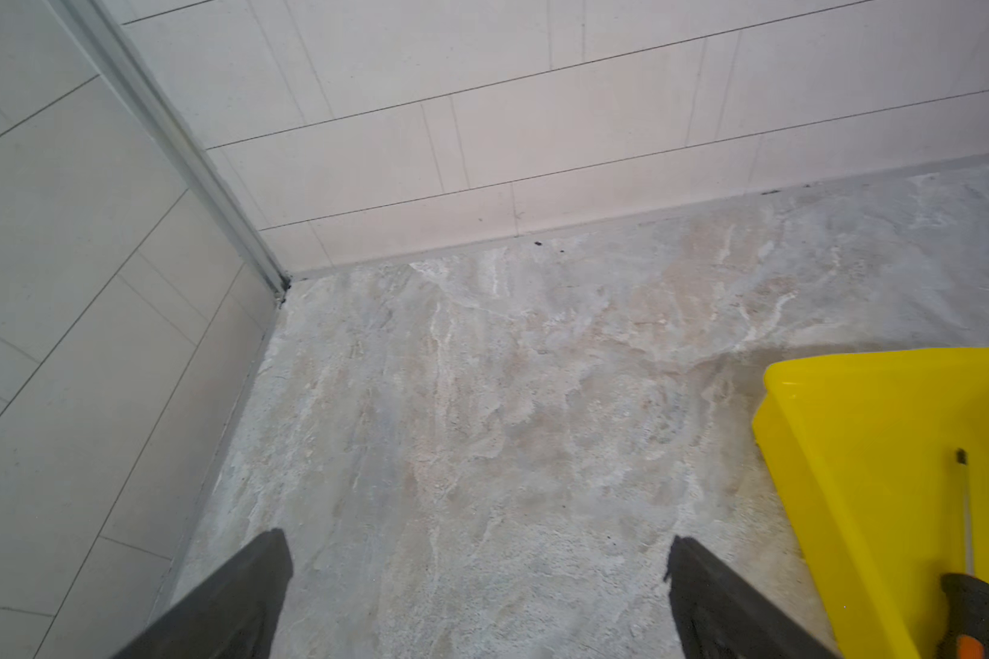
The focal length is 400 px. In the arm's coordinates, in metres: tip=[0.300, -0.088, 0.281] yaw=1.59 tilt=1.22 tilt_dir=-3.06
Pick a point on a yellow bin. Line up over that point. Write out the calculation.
Yellow bin: at (865, 421)
Going straight down, the gripper lands at: (548, 656)
Error right in the picture ~ 0.289 m
Error up in the picture ~ 0.139 m
Picture right, in the arm's axes = (cos(yaw), sin(yaw)) = (cos(1.59), sin(1.59)) = (-0.019, 1.000)
Picture up, in the arm's axes = (-sin(yaw), cos(yaw)) = (-1.000, -0.019)
Move = error right * picture right + error up * picture up = 0.289 * (-0.019, 1.000) + 0.139 * (-1.000, -0.019) = (-0.144, 0.286) m
Target = tip + move = (0.300, -0.088) + (-0.144, 0.286) = (0.156, 0.198) m
Length of the move = sqrt((-0.144)**2 + 0.286**2) = 0.320 m
Lined up already (within 0.02 m)? 0.320 >= 0.02, so no
